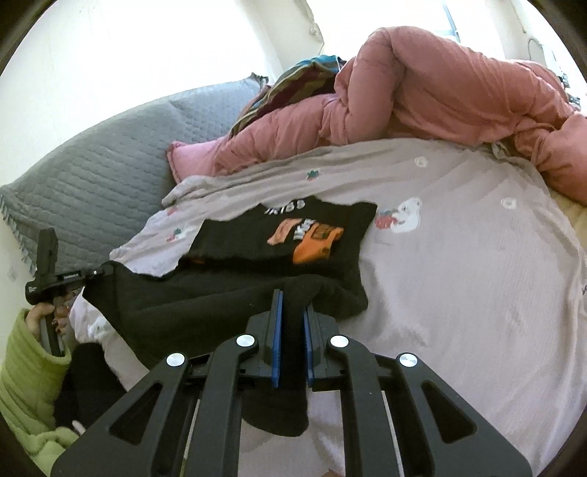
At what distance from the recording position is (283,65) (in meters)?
2.296

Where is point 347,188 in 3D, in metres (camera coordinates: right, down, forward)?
(0.119, -0.112, 0.461)

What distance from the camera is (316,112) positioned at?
606 mm

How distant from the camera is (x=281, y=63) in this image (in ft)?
7.513

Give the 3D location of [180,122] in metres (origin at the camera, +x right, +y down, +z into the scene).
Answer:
(-0.617, -0.662, 1.015)

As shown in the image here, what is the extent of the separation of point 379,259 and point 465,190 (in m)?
0.233

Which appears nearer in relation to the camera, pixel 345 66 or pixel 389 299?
pixel 389 299

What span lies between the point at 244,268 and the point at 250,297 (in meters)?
0.172

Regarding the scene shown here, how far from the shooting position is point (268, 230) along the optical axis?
0.418 metres

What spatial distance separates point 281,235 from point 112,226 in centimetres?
79.4

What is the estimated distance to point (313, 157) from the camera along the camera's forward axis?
2.105 feet

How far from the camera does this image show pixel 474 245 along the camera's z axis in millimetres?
222

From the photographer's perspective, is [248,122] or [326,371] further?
[248,122]

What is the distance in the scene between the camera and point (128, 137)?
30.27 inches

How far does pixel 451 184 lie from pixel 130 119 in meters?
1.275

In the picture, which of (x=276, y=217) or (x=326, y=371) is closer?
(x=326, y=371)

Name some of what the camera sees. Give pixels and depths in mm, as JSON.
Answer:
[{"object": "grey quilted pillow", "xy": [110, 165], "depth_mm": 698}]

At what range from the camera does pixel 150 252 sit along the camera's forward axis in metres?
0.577
